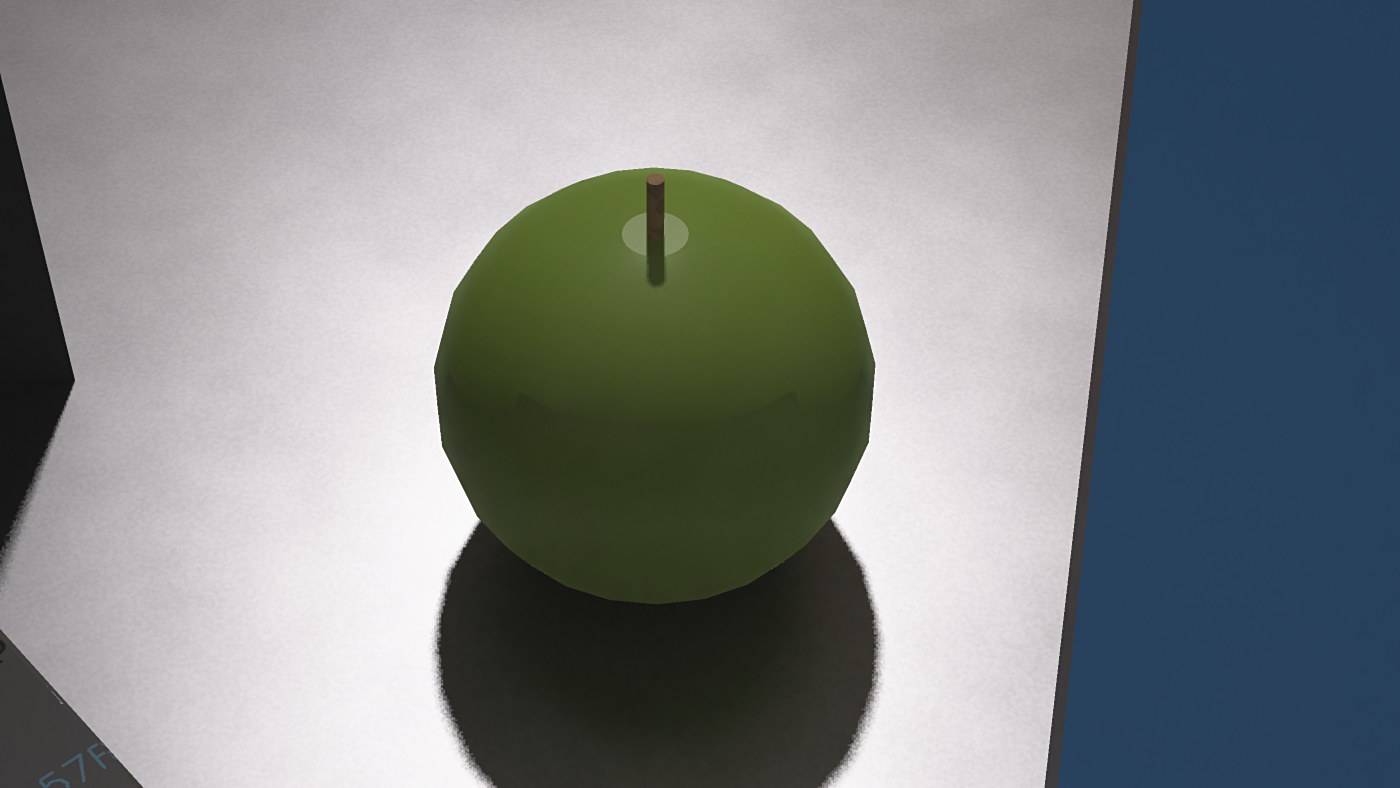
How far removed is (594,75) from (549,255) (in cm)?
12.9

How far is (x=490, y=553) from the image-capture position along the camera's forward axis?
14.91 inches

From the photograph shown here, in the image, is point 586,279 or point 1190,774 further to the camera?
point 1190,774

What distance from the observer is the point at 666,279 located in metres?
0.335

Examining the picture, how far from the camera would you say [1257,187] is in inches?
66.47

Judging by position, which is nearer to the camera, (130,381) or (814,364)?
(814,364)

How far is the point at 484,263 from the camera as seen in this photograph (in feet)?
1.150

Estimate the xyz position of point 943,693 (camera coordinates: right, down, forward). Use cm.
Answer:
(3.6, 4.5, 36.1)

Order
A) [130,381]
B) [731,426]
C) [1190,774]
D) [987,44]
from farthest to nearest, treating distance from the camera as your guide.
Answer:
[1190,774], [987,44], [130,381], [731,426]

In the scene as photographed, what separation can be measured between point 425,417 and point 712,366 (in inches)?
3.26

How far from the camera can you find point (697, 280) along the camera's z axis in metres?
0.336

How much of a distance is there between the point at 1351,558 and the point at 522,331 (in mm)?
1194

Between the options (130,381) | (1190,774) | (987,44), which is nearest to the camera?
(130,381)

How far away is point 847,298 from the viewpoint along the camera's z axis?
352 mm

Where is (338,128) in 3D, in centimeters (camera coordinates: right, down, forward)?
(-6.8, -5.0, 45.1)

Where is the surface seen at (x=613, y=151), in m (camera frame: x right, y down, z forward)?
(-0.016, -0.045, 0.447)

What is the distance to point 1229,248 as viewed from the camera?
164.3 centimetres

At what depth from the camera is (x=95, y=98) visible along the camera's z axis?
1.496 ft

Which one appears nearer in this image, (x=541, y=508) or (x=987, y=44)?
(x=541, y=508)

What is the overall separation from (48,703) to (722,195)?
0.412ft

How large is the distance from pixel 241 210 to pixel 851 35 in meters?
0.124

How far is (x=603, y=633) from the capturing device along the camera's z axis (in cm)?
36.8
